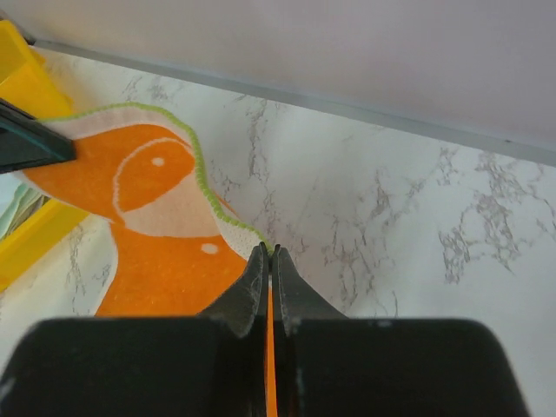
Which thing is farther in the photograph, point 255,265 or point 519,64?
point 519,64

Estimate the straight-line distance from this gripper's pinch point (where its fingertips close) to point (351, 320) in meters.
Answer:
0.116

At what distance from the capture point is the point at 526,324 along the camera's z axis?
0.907 ft

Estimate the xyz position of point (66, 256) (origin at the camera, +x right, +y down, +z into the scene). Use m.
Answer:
(-0.258, 0.058, 0.414)

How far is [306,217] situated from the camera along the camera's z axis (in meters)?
0.355

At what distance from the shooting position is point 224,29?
35.8 centimetres

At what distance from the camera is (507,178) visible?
320mm

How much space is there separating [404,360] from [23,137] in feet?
0.773

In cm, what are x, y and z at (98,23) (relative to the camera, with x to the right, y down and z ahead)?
(-24.2, -25.4, 45.7)

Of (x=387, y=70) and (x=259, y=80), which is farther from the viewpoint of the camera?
(x=259, y=80)

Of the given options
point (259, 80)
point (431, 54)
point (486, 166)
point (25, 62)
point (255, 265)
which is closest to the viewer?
point (255, 265)

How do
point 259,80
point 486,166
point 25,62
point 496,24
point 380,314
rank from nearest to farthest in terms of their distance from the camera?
1. point 496,24
2. point 380,314
3. point 486,166
4. point 259,80
5. point 25,62

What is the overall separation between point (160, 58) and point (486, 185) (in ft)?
1.448

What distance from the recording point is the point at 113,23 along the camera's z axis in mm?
443

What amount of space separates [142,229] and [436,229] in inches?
10.22

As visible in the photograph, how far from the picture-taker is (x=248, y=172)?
1.284 feet

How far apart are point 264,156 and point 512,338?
0.291 meters

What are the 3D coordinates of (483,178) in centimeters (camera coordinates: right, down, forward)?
(20.0, -3.0, 32.5)

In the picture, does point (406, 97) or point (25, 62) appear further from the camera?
point (25, 62)

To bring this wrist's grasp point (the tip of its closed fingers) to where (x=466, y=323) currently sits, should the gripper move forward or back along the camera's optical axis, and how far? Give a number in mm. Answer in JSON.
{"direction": "back", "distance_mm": 115}

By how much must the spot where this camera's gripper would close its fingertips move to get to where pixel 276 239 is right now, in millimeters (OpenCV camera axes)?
(2, 11, 206)

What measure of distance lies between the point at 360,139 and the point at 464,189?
0.381 feet

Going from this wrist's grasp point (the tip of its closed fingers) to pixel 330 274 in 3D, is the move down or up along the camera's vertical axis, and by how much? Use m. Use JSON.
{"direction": "down", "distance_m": 0.042}

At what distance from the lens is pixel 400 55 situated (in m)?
0.292

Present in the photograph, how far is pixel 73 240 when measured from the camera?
420 millimetres

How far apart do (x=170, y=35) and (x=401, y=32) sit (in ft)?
0.917

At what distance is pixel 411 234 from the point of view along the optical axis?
32.4 cm
